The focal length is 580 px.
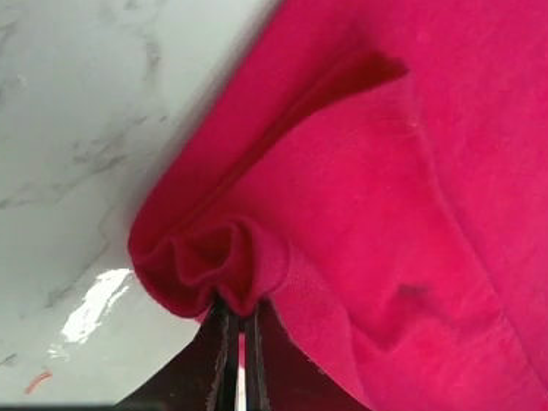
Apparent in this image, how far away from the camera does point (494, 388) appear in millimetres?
325

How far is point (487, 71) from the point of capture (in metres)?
0.201

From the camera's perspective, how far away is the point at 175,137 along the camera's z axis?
5.33 inches

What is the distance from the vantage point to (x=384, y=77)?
16.9 cm

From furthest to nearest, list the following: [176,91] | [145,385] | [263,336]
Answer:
1. [176,91]
2. [263,336]
3. [145,385]

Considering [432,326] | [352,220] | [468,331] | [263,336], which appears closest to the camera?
[263,336]

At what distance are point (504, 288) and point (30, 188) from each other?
0.238m

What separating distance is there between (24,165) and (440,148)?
0.140 metres

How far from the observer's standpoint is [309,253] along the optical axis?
181 mm

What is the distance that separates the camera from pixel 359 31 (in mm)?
157

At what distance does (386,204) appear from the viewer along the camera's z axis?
195 millimetres

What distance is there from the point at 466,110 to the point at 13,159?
151mm

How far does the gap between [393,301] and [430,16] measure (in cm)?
10.5

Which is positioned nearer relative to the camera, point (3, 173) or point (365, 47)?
point (3, 173)

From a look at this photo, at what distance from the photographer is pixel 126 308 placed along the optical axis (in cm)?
14.9

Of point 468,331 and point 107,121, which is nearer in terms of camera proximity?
point 107,121

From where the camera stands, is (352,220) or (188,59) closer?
(188,59)

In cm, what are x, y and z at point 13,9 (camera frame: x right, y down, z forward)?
(-4.7, -3.5, 10.2)

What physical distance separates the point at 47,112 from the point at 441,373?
22.6cm

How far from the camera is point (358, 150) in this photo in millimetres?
175

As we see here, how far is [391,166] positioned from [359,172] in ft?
0.045

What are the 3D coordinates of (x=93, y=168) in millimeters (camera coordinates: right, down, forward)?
(-40, -8, 125)

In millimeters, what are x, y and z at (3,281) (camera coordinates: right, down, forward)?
(-60, 17, 124)
